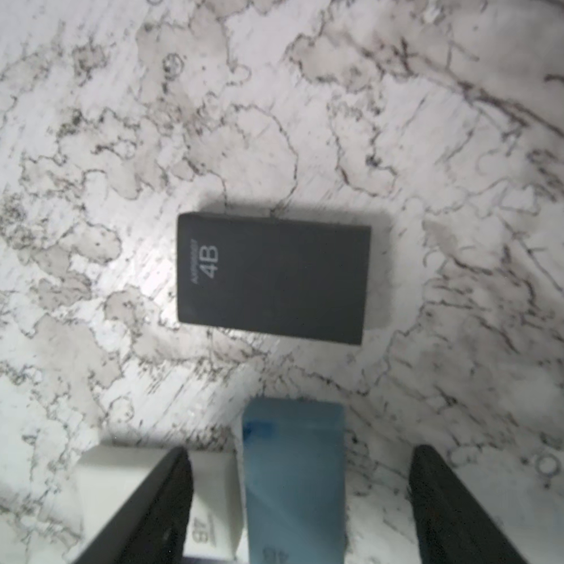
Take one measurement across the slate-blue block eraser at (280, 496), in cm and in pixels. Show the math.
Physical size ~ 2.6 cm
Edges: (245, 497), (345, 496)
Size in the image = sqrt((345 - 245)**2 + (497 - 496)**2) = 100 px
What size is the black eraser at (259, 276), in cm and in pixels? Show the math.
Physical size ~ 4.4 cm
Edges: (177, 270), (366, 285)
Size in the image = sqrt((366 - 177)**2 + (285 - 270)**2) = 190 px
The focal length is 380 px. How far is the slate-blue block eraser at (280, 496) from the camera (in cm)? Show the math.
Distance from the camera = focal length * physical size / size in the image = 380 * 2.6 / 100 = 9.9 cm
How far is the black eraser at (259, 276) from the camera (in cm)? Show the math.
Distance from the camera = focal length * physical size / size in the image = 380 * 4.4 / 190 = 8.8 cm
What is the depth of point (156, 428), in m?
0.11
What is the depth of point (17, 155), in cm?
10.6
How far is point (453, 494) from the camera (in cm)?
7.6
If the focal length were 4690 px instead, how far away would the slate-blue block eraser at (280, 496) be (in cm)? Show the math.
Distance from the camera = focal length * physical size / size in the image = 4690 * 2.6 / 100 = 121.9 cm
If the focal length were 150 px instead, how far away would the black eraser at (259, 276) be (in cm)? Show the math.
Distance from the camera = focal length * physical size / size in the image = 150 * 4.4 / 190 = 3.5 cm
